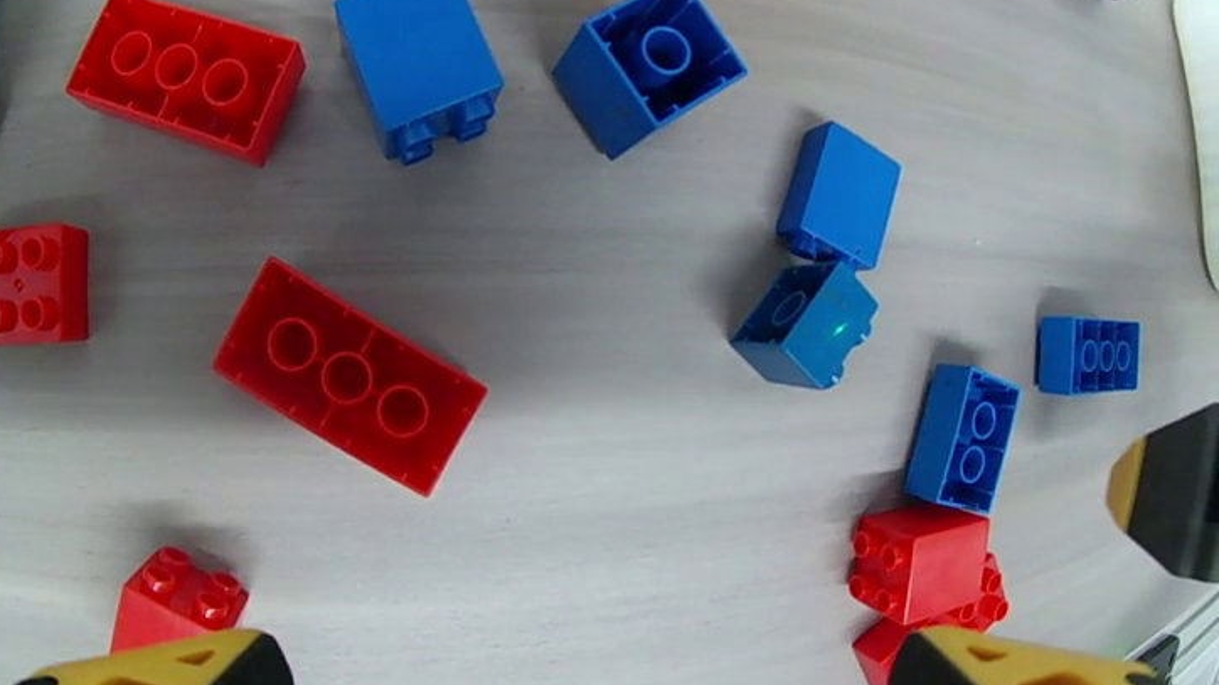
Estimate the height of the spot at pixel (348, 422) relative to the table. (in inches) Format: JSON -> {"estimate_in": 0.8}
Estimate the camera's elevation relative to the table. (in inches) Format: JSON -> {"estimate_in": 7.7}
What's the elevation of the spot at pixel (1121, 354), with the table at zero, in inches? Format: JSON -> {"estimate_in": 0.8}
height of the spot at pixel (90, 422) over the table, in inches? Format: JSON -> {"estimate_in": 0.0}
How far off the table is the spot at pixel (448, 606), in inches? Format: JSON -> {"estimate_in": 0.0}
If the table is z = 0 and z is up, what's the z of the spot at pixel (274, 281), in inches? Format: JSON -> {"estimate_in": 0.7}
